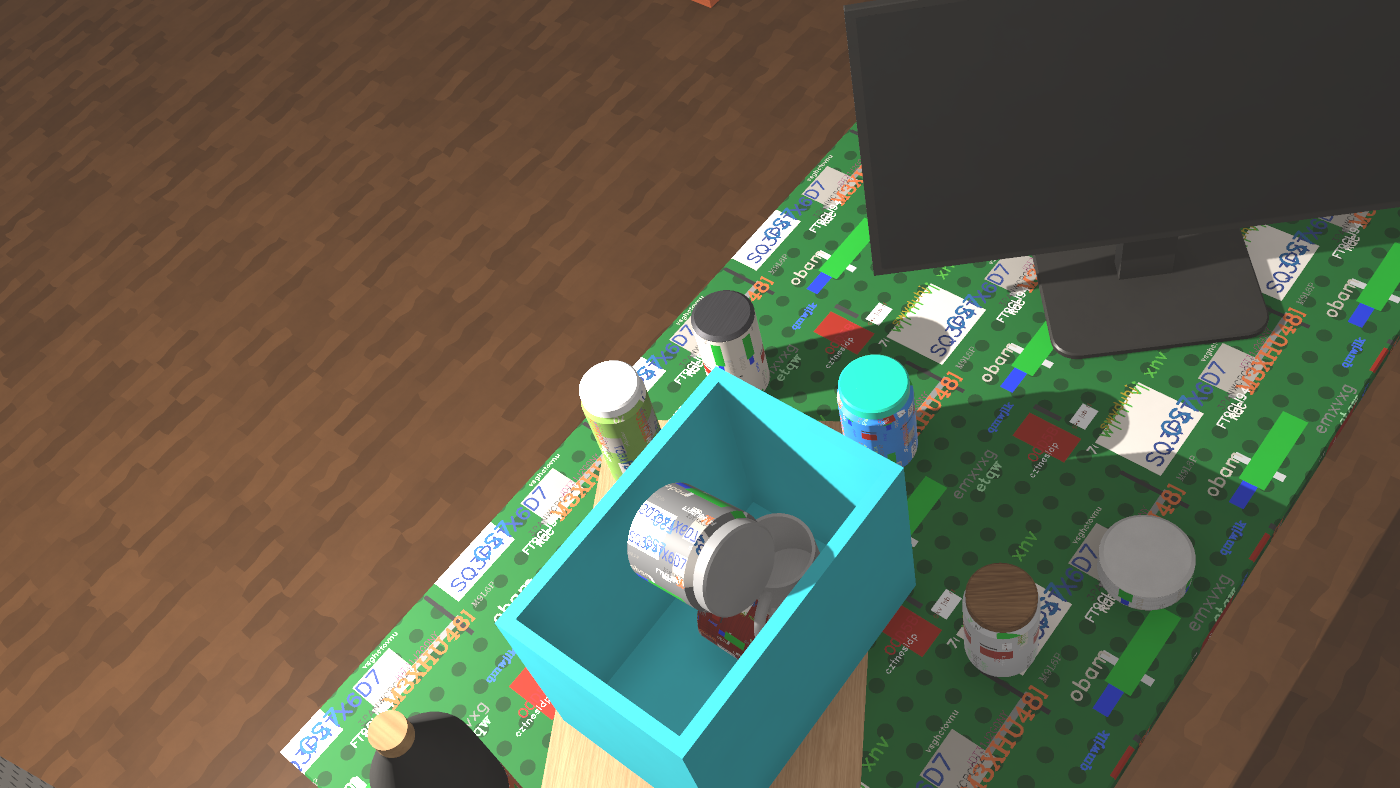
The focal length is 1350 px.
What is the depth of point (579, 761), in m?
1.262
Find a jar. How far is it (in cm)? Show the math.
Location: (1001, 619)
Edges: (963, 620), (1039, 620)
Apparent span = 1039 - 963 = 76 px
Physical span ~ 6.4 cm
Depth = focal length * physical span / apparent span = 1350 * 6.4 / 76 = 113.7 cm
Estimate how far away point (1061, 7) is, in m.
1.134
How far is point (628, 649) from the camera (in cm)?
130.3
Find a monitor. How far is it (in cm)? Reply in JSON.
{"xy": [1121, 147], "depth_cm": 127.1}
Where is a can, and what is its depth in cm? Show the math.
Location: (730, 337)
Edges: (699, 350), (760, 336)
Apparent span = sqrt((760 - 699)**2 + (350 - 336)**2) = 63 px
Physical span ~ 6.3 cm
Depth = focal length * physical span / apparent span = 1350 * 6.3 / 63 = 135.0 cm
